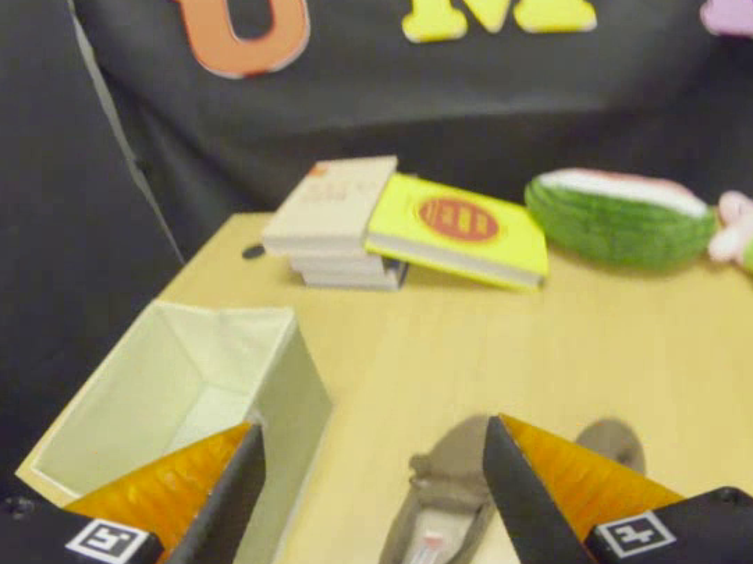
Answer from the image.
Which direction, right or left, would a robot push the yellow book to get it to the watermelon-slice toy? right
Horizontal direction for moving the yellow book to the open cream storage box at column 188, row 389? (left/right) left
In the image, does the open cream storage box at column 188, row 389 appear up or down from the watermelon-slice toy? down
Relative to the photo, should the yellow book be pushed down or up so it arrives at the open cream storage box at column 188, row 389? down
